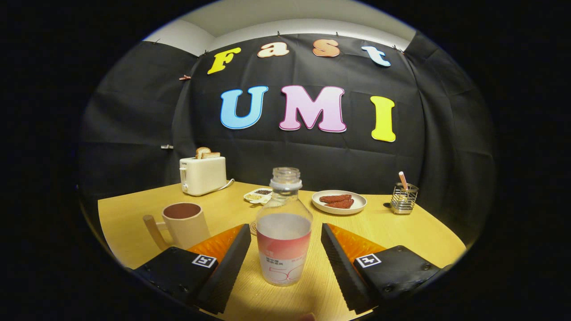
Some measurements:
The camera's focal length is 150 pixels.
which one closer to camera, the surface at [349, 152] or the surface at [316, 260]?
The surface at [316, 260] sits closer.
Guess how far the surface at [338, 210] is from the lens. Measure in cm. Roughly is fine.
I'd say 40 centimeters.
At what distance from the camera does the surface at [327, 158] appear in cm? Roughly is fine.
Roughly 71 centimeters from the viewpoint.
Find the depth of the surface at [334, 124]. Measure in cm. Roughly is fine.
The camera is 69 centimeters from the surface at [334, 124].
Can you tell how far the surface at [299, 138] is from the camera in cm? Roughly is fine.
Close to 72 centimeters.
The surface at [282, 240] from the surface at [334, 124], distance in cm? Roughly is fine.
Looks like 69 centimeters.
